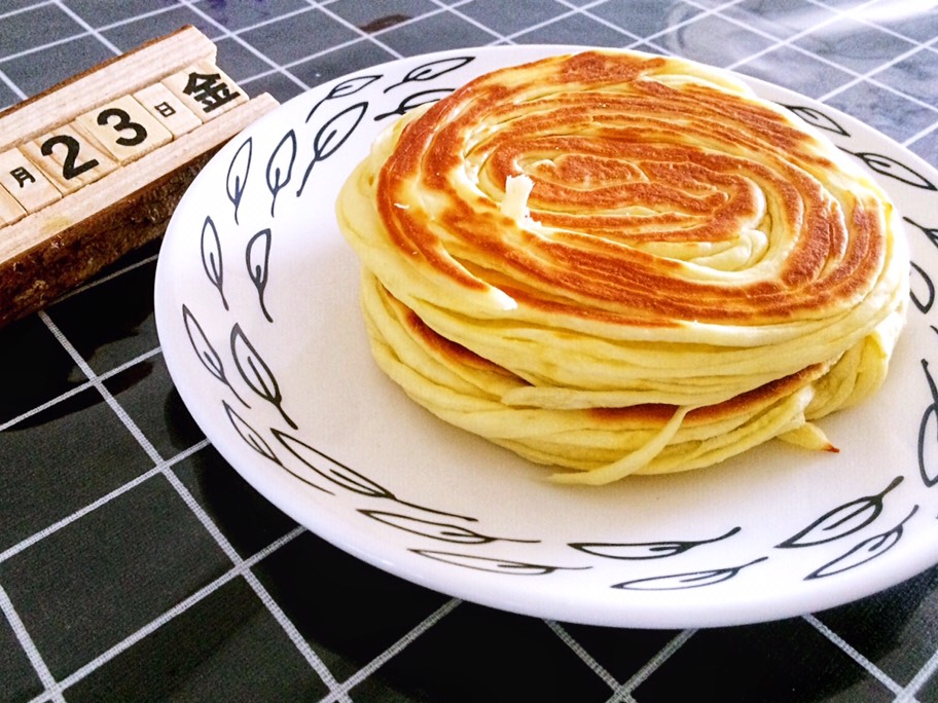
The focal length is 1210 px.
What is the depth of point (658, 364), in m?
0.275
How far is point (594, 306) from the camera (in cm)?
27.8
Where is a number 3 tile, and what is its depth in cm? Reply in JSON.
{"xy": [124, 128], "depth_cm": 38.3}
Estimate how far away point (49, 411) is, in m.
0.329
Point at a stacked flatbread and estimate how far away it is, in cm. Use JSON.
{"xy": [623, 265], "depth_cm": 28.4}
